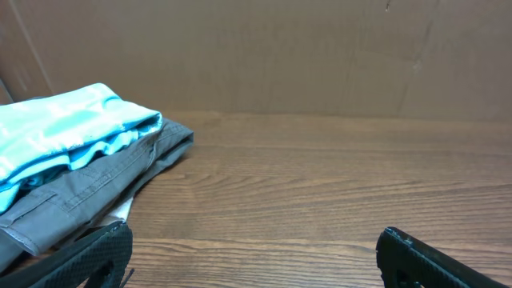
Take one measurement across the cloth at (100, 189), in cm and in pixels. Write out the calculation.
True span ~ 5.4 cm
Edge pixels: (87, 166), (110, 206)
Span in the image = sqrt((110 - 87)**2 + (206 - 166)**2) = 46 px
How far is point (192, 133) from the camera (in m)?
0.416
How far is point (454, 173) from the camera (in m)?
0.435
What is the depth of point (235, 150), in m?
0.467
